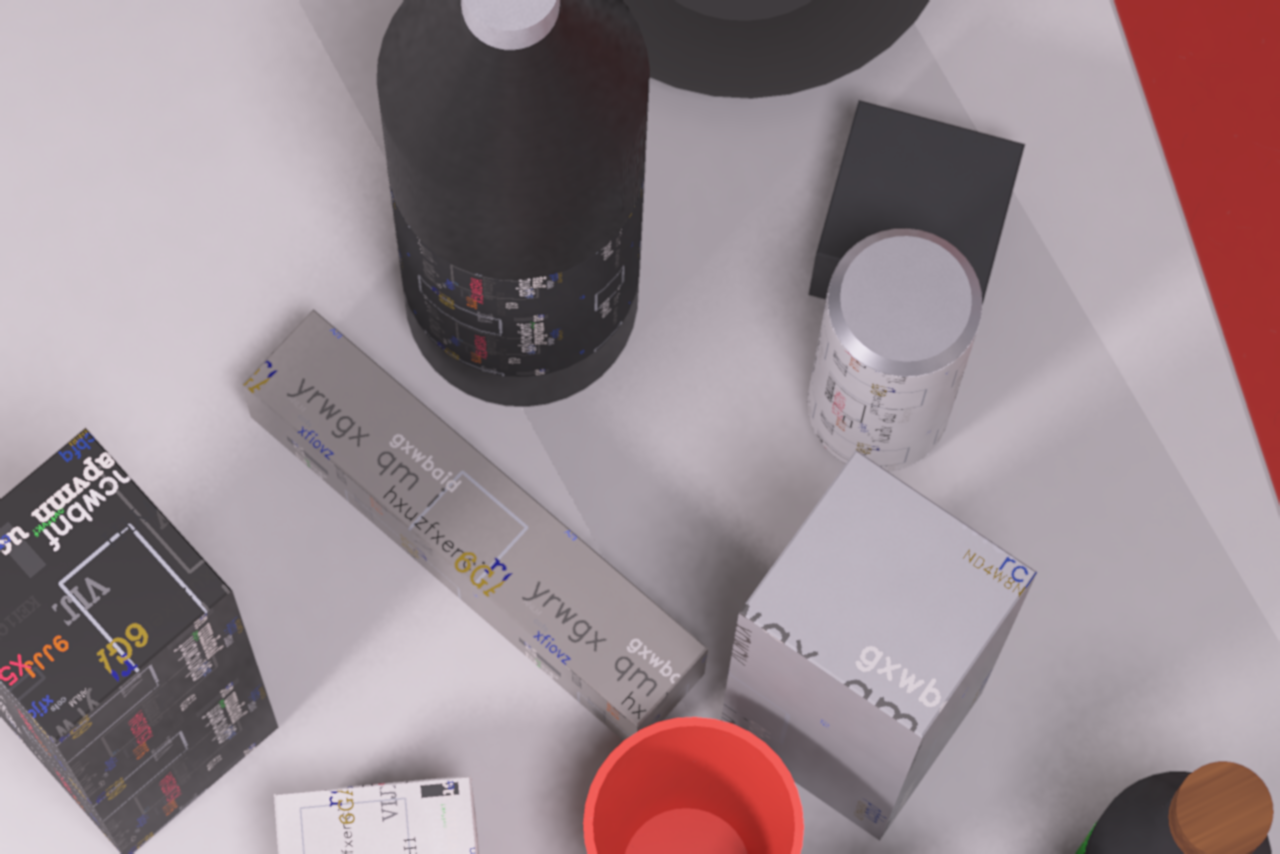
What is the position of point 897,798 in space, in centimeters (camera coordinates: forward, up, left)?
(141.7, -12.8, -8.8)

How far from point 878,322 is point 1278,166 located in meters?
0.97

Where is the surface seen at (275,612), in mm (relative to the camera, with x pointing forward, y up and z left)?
(1515, -68, 134)

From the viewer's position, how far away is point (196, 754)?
1439mm

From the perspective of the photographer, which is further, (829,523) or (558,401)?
(558,401)

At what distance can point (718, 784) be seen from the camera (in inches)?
57.51

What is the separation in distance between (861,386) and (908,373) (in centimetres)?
3.0

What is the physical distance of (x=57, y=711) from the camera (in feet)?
4.21

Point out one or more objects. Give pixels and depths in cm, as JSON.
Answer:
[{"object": "can", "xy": [893, 347], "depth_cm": 140.6}]

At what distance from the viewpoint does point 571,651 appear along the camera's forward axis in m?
1.47

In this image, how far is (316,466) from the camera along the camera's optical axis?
151.5 cm

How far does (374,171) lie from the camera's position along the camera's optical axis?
5.126 ft

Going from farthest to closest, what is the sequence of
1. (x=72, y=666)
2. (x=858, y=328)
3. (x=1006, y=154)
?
1. (x=1006, y=154)
2. (x=858, y=328)
3. (x=72, y=666)

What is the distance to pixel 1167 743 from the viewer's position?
1.51 meters

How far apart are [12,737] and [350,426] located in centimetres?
16.8

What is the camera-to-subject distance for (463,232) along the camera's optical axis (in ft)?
4.43

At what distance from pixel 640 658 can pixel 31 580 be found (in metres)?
0.26

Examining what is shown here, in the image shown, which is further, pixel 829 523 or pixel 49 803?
pixel 49 803
